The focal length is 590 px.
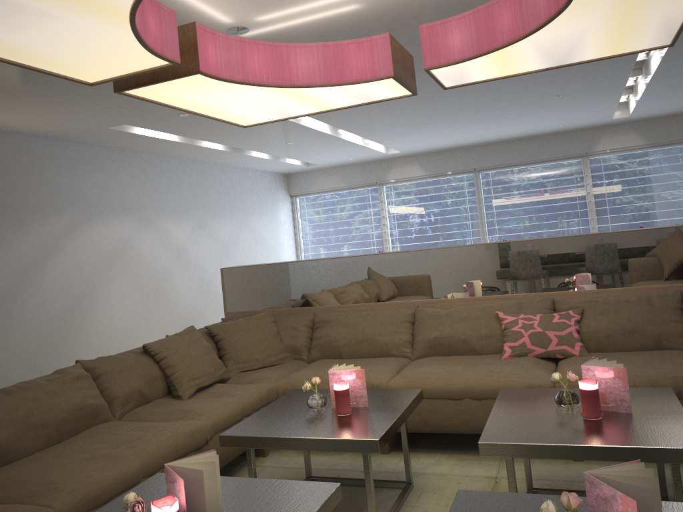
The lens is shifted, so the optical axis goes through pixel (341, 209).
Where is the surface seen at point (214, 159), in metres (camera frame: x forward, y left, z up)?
(8.68, 1.87, 0.74)

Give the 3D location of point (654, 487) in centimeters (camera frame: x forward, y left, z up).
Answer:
(120, -64, -57)

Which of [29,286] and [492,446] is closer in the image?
[492,446]

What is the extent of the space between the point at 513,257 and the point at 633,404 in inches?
58.7

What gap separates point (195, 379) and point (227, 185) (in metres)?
6.43

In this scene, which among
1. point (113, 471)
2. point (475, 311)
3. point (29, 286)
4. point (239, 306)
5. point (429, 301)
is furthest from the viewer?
point (29, 286)

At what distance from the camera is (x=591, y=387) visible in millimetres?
2040

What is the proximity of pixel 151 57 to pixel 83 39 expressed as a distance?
30cm

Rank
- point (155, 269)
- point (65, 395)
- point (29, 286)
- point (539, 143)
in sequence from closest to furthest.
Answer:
point (65, 395) < point (29, 286) < point (155, 269) < point (539, 143)

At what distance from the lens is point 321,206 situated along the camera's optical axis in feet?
37.0

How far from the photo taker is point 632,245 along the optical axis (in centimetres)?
335

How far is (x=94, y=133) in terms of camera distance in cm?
615

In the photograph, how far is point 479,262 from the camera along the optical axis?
366 centimetres

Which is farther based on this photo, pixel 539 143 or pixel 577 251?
pixel 539 143

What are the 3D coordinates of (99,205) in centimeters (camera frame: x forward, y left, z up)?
(674, 277, 5)

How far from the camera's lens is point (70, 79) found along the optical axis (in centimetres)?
244

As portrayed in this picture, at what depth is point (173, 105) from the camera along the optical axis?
3064 millimetres

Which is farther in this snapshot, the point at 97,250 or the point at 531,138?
the point at 531,138

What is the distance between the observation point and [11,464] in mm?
2245

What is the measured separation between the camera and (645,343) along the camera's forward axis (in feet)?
9.82

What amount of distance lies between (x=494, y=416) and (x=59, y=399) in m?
1.79

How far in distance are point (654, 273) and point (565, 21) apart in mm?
1679

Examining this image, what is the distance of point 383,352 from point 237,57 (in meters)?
1.88
